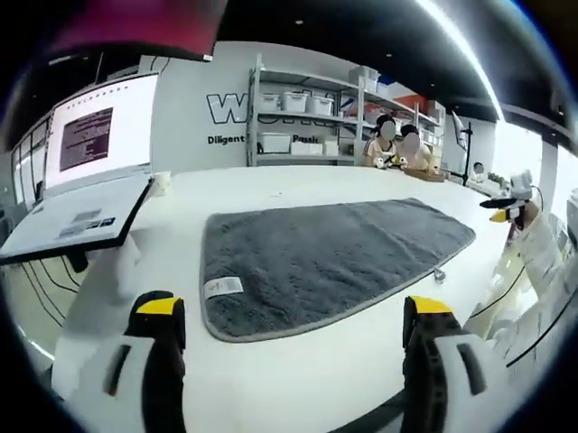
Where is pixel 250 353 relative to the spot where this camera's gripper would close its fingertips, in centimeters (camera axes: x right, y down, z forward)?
(-3.9, 8.4, 2.6)

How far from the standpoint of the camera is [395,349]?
0.15 m

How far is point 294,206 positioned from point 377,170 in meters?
1.05

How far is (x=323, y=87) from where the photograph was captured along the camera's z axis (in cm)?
254.5

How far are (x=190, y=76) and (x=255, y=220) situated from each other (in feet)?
9.16

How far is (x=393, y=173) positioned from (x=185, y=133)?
258.0cm

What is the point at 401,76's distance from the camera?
8.995 feet

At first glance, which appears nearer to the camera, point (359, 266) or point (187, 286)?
point (187, 286)

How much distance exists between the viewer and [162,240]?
0.32 m

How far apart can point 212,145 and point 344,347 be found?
2.81 m

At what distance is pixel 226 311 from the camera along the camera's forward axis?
192mm

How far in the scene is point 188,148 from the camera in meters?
2.29

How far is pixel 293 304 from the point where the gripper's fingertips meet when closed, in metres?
0.10

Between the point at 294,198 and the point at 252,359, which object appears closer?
the point at 252,359

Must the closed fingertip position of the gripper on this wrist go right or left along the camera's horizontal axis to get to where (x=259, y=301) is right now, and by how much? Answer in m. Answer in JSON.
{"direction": "left", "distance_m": 0.038}

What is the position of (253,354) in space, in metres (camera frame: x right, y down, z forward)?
(-0.039, 0.136, 0.149)

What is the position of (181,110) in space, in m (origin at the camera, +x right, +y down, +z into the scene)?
(-1.557, -1.479, 2.021)

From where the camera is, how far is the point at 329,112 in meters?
2.25

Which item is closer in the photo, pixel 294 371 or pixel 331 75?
pixel 294 371

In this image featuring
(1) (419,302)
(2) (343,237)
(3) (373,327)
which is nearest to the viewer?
(1) (419,302)

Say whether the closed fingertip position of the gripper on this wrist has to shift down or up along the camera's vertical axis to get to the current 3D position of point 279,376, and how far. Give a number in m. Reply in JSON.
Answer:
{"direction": "down", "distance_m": 0.095}

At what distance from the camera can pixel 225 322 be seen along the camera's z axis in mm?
178

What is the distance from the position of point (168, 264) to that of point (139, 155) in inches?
8.87

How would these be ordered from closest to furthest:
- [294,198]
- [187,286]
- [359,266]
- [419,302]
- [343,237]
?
[419,302] → [187,286] → [359,266] → [343,237] → [294,198]

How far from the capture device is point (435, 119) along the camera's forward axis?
3.30 meters

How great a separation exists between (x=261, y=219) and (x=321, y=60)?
332.4 centimetres

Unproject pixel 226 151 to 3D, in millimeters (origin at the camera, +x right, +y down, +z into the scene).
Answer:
(-965, -949, 2536)
